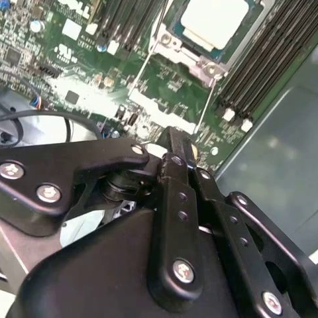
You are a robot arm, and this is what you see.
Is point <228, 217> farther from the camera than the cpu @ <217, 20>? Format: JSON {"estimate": false}
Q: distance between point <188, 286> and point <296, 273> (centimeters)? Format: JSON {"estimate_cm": 5.4}
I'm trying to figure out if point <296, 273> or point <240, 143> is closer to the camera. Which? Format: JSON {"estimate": "point <296, 273>"}
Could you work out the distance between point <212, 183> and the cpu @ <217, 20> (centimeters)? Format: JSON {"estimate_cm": 15.1}
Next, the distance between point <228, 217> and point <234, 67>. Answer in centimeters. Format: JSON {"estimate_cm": 17.8}
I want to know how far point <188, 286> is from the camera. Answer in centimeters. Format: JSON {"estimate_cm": 5.9}
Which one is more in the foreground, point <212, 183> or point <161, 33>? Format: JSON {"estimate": "point <212, 183>"}
